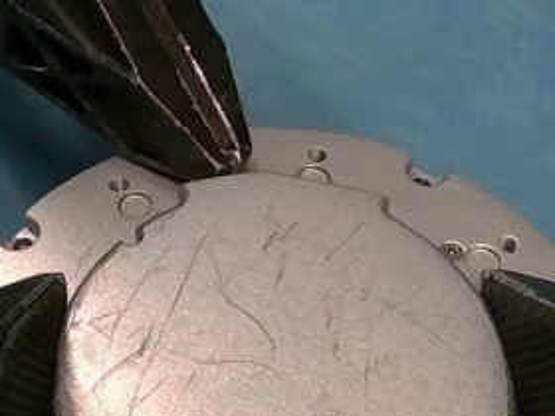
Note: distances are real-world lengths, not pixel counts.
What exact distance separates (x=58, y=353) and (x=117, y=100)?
1.61 inches

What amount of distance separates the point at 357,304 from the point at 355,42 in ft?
0.40

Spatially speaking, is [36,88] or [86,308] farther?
[36,88]

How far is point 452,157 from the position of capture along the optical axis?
0.606 ft

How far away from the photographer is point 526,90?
20.2 cm

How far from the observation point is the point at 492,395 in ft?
0.30

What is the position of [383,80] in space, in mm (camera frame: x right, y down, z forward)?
(26, -31, 198)

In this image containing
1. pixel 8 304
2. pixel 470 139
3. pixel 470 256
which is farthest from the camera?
pixel 470 139

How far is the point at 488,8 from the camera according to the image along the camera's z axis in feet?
0.73

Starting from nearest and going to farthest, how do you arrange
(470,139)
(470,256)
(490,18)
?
1. (470,256)
2. (470,139)
3. (490,18)

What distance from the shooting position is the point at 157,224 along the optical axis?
4.13 inches

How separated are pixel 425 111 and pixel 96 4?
103 millimetres

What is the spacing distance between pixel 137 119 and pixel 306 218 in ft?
0.10

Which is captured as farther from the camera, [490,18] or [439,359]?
[490,18]

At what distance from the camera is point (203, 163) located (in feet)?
0.36

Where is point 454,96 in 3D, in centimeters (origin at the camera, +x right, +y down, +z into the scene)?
(4.3, -2.7, 19.8)

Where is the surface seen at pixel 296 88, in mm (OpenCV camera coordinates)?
(4, -29, 193)

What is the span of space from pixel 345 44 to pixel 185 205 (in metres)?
0.11

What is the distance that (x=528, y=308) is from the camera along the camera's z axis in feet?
0.30

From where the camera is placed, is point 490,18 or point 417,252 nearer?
point 417,252

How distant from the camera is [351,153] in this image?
125mm

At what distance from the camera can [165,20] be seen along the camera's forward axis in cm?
11.6

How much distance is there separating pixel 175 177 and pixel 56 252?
21mm
